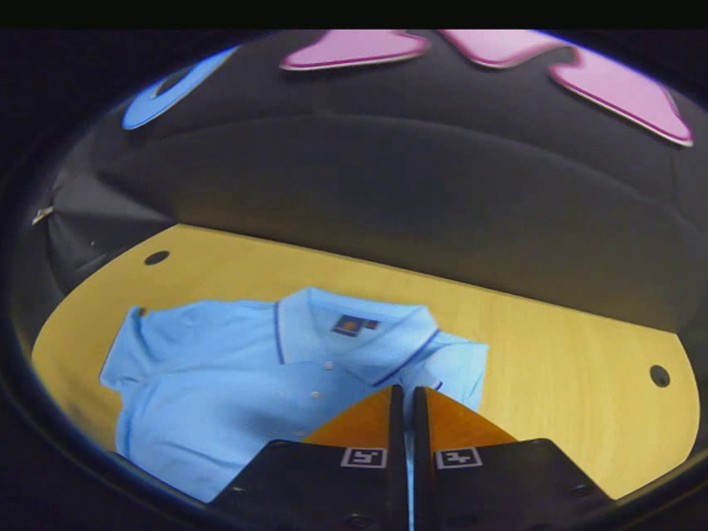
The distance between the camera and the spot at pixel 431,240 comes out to 29.4 cm.
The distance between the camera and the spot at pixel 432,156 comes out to 20.3 cm.
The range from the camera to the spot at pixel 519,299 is 29.9 cm.
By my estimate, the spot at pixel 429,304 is 29.9 cm from the camera.
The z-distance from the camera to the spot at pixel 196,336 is 23.7 cm.
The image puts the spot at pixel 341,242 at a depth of 36.0 cm.
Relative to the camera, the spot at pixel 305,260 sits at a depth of 37.9 cm.
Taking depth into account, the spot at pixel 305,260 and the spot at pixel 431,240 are 18.8 cm apart.
